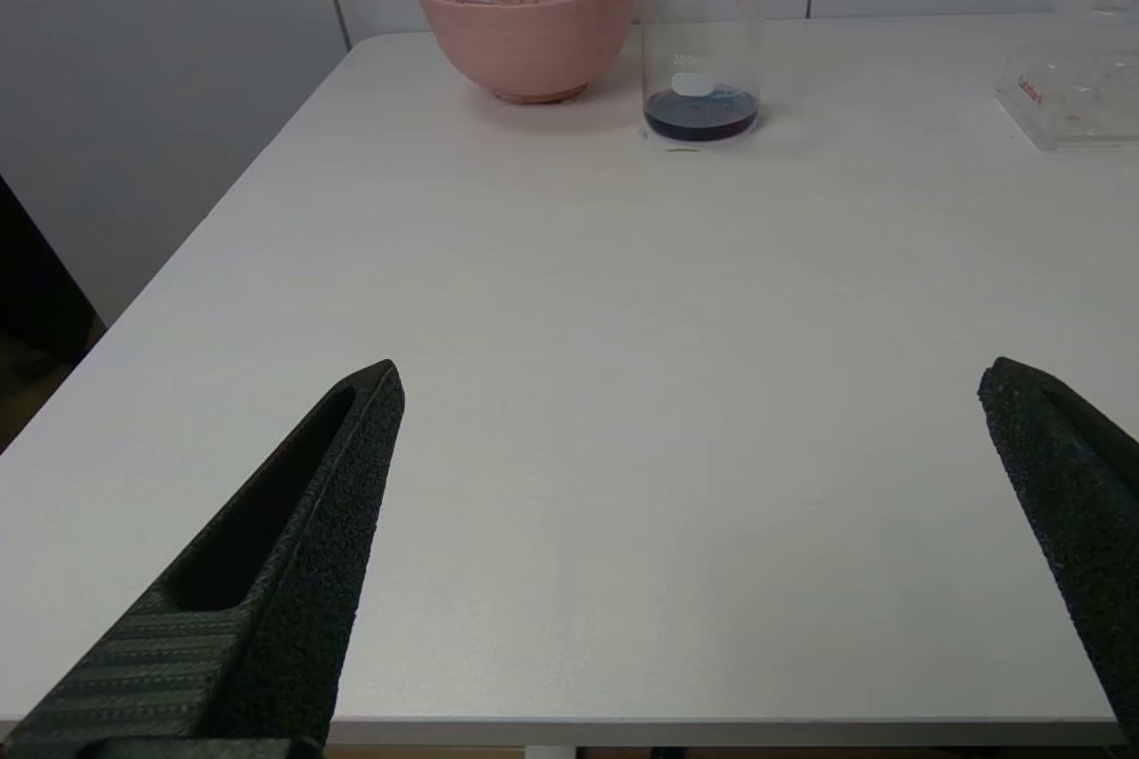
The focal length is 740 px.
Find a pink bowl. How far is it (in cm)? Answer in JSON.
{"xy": [533, 49], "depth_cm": 46.0}
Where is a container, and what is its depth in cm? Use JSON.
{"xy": [709, 112], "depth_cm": 45.0}
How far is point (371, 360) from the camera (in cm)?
32.2
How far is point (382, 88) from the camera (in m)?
0.540
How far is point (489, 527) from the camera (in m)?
0.256
